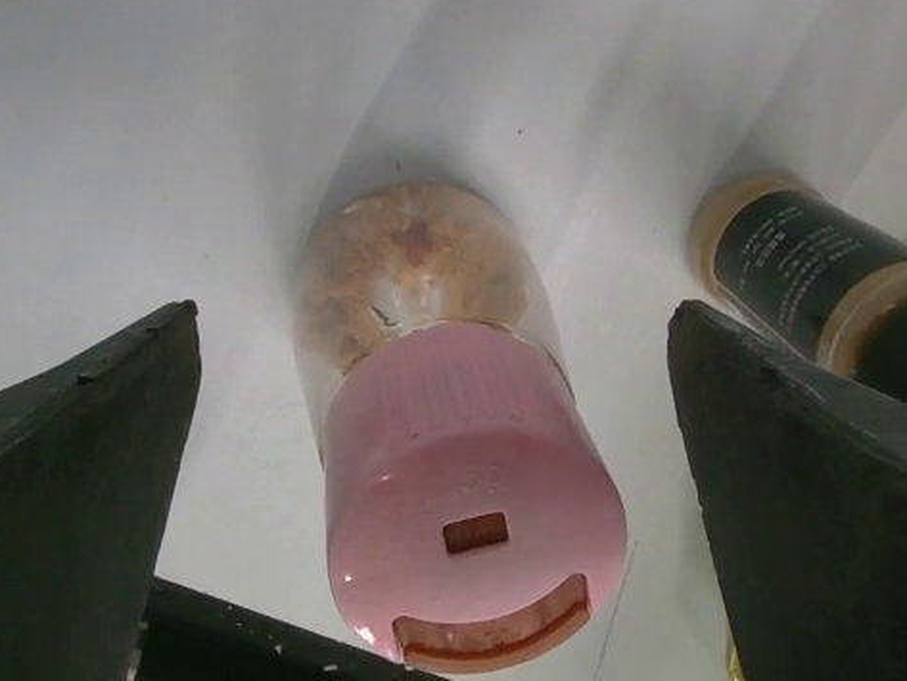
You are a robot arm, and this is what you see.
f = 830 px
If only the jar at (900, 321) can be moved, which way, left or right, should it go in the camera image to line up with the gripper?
left
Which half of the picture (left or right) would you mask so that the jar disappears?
right
